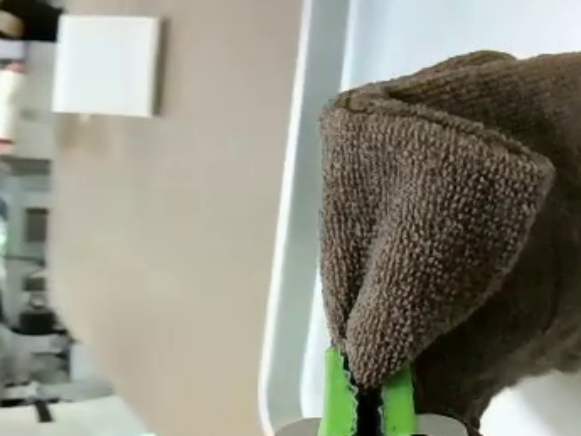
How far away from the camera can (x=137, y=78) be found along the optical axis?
1.999 ft

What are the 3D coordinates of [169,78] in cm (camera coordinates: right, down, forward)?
(-12.1, -14.1, 60.0)

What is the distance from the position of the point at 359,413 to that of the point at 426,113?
62 millimetres

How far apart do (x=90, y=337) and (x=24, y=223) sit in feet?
5.123

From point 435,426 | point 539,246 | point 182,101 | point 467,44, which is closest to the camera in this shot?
point 435,426

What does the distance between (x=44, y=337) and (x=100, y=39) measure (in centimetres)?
199.2

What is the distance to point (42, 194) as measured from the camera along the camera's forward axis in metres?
2.322

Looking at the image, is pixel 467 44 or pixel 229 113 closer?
pixel 467 44

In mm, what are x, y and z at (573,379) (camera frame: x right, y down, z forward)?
(126, 72, 248)

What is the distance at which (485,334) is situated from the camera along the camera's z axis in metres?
0.142

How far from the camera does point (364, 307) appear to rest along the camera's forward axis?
12.2cm

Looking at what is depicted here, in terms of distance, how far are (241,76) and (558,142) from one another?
0.371 meters

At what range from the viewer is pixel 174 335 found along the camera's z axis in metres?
0.583

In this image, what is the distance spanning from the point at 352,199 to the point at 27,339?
249.2 cm

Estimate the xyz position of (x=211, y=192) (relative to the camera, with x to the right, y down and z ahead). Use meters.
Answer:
(-0.067, -0.022, 0.521)

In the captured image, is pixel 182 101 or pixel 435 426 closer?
pixel 435 426

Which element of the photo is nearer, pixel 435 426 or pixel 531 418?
pixel 435 426

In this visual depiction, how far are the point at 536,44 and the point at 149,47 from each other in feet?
1.446

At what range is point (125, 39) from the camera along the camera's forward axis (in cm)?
60.6

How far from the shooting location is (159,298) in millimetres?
615

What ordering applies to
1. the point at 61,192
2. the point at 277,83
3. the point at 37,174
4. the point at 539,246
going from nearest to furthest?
the point at 539,246, the point at 277,83, the point at 61,192, the point at 37,174

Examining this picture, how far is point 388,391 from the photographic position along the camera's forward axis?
118mm

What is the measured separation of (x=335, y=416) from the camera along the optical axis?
0.112 metres
